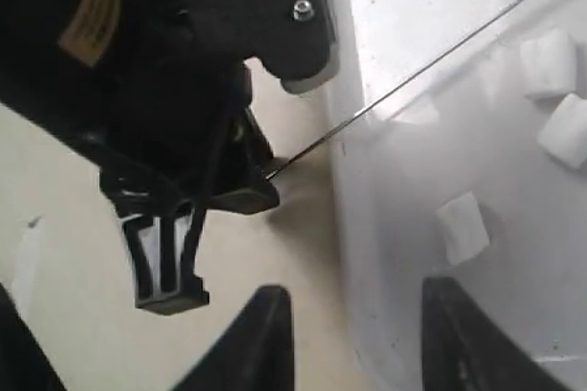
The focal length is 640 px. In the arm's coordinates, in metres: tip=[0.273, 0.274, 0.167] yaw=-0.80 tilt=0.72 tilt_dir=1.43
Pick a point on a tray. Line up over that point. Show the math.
Tray: at (341, 198)
Where the gripper would land: (545, 308)
Error right in the picture ≈ -0.093 m
Error up in the picture ≈ 0.051 m
Picture right, in the arm's axes = (cos(yaw), sin(yaw)) = (cos(-0.80), sin(-0.80)) = (0.697, -0.717)
Picture up, in the arm's axes = (-sin(yaw), cos(yaw)) = (0.717, 0.697)
Move = error right * picture right + error up * picture up = -0.093 * (0.697, -0.717) + 0.051 * (0.717, 0.697) = (-0.028, 0.102) m
Goal = tip + move = (0.273, 0.274) + (-0.028, 0.102) = (0.245, 0.376) m
Length of the move = sqrt((-0.028)^2 + 0.102^2) = 0.106 m
Lined up before moving (within 0.02 m)? 0.106 >= 0.02, so no
